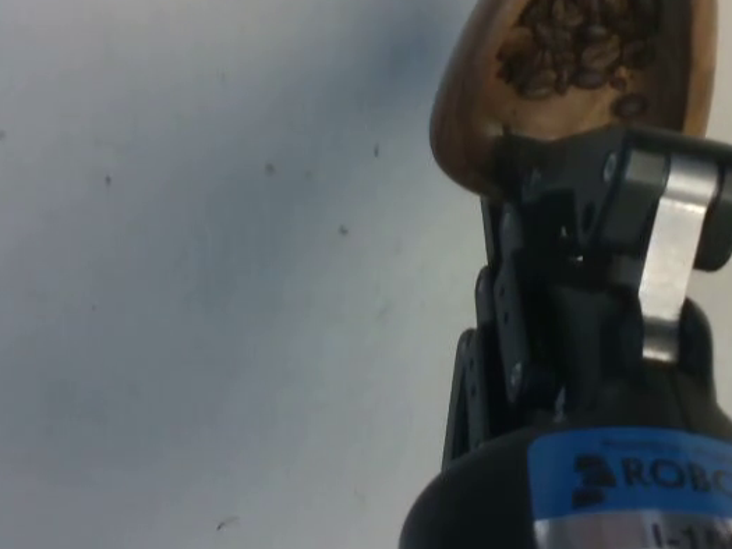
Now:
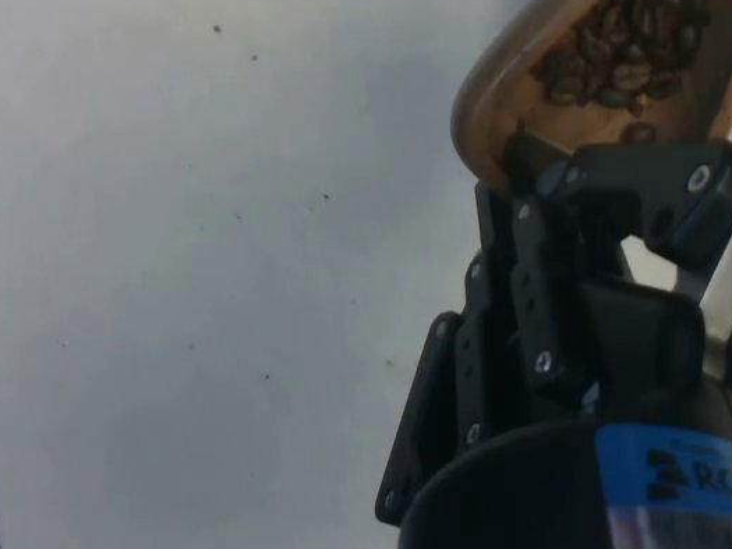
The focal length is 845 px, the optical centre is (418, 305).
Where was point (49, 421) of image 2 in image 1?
out of view
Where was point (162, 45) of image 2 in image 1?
out of view
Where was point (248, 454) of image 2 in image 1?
[89, 284]
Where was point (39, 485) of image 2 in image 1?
out of view
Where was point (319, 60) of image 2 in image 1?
out of view
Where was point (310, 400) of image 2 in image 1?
[168, 216]
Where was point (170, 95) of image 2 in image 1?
out of view
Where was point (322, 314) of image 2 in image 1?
[182, 100]
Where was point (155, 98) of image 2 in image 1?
out of view
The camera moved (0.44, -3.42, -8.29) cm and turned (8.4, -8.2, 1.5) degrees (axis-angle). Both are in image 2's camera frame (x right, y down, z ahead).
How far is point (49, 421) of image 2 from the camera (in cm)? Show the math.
In image 1: out of view, so can't triangulate
Estimated depth ≈ 49.5 cm
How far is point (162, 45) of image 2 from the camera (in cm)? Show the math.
In image 1: out of view, so can't triangulate
Estimated depth ≈ 39.1 cm
